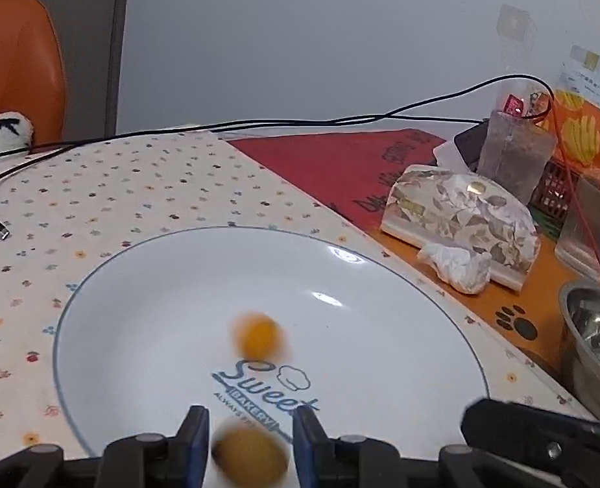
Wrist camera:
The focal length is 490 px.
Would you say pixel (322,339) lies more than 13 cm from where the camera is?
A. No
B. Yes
B.
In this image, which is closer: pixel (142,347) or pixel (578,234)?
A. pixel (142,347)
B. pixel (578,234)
A.
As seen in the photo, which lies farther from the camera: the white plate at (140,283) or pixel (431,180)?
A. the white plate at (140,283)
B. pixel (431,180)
B.
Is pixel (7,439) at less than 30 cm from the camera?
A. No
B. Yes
B.
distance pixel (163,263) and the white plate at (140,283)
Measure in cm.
2.0 cm
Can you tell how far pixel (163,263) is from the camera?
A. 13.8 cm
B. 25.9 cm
B.
